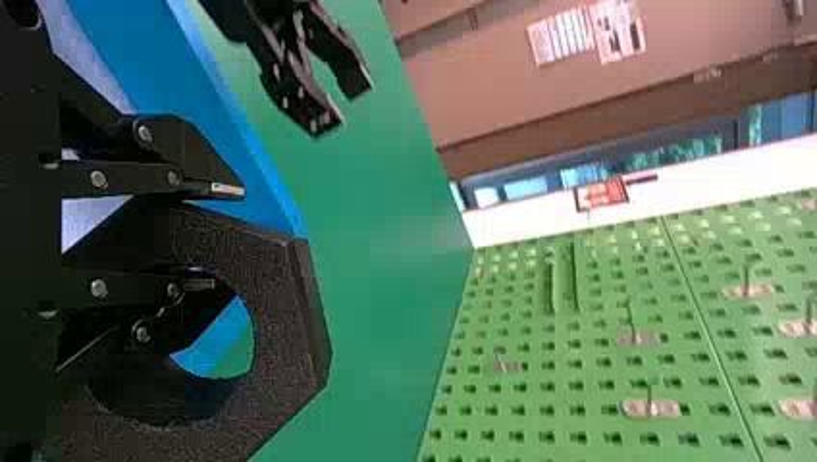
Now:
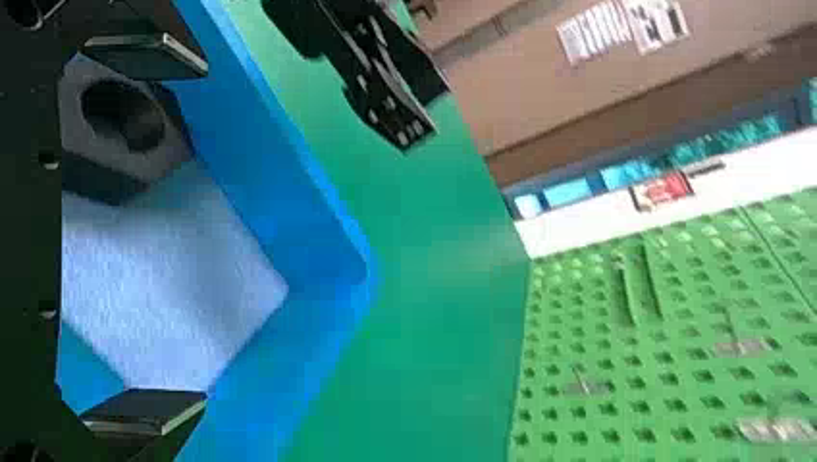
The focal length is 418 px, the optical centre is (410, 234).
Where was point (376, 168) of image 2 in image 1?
[325, 148]
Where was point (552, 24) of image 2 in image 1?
[523, 23]
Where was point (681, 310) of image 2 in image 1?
[595, 304]
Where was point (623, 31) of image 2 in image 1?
[588, 40]
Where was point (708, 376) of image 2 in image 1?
[607, 362]
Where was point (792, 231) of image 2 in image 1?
[697, 242]
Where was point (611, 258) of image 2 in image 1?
[545, 253]
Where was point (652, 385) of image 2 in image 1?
[560, 368]
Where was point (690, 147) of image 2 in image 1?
[646, 156]
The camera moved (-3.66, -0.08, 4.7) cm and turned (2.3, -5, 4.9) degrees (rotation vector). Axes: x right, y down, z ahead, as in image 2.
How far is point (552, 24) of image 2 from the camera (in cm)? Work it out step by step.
In image 1: (523, 23)
Lens distortion: small
Without the rotation = (523, 23) rotated by (-2.3, 5, -4.9) degrees = (542, 28)
Parallax in x = 542 − 552 = -10 px
Pixels from centre = 542 − 410 = 132 px
Depth = (focal length × move right − pixels from centre × move ahead) ÷ parallax = (418 × (-3.66) − 132 × 4.7) ÷ (-10) = (-1529.88 − 620.4) ÷ (-10) = -2150.28 ÷ (-10) = 215.0 cm
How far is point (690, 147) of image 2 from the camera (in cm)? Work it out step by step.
In image 1: (646, 156)
Lens distortion: small
Without the rotation = (646, 156) rotated by (-2.3, 5, -4.9) degrees = (687, 147)
Parallax in x = 687 − 690 = -3 px, too small to triangulate
Depth ≈ 355.6 cm
